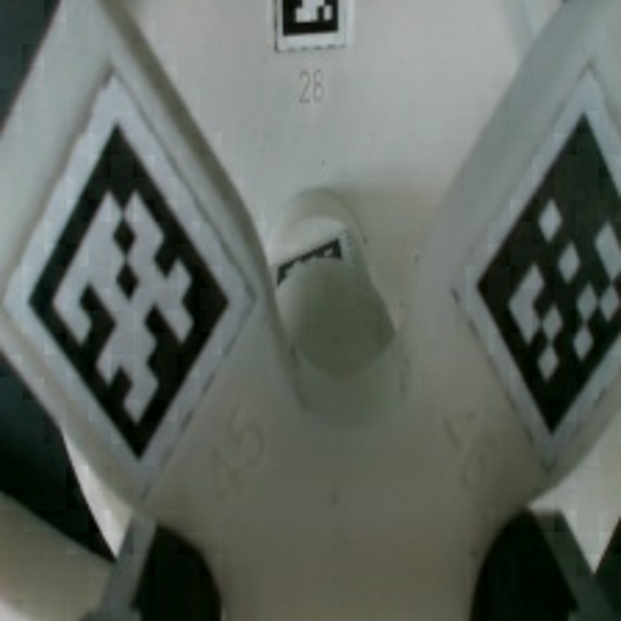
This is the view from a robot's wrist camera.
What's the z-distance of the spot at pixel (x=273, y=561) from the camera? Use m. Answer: I'd estimate 0.068m.
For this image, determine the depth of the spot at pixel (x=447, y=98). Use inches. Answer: Somewhere near 6.6in.
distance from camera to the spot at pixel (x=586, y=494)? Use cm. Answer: Depth: 17.4cm.
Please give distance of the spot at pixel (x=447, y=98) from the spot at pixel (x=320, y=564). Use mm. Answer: Around 129mm.
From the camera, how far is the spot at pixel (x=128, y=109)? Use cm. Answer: Somewhere near 5.2cm.
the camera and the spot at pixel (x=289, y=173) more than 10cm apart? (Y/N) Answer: Y.
